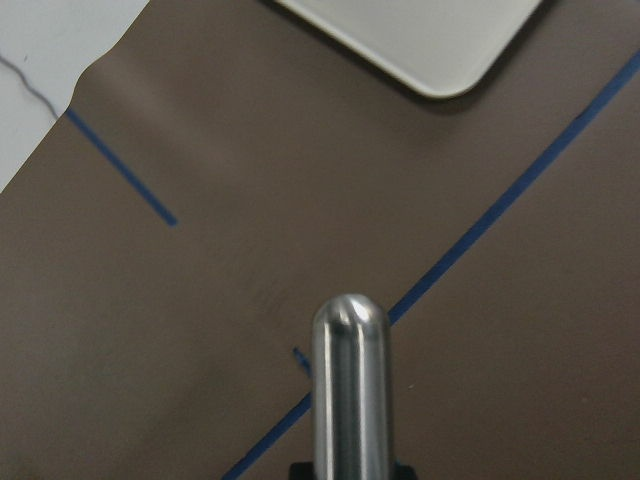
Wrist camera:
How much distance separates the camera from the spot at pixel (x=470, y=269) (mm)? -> Maybe 361 millimetres.
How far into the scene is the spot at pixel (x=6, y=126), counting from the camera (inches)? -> 20.7 inches from the camera.
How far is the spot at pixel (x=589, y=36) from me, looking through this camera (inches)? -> The depth is 13.8 inches.
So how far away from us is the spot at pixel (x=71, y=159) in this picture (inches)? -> 19.3 inches, roughly.
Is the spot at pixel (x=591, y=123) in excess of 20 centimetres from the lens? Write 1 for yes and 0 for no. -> 1
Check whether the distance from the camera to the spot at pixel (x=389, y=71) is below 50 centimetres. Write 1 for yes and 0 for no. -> 1
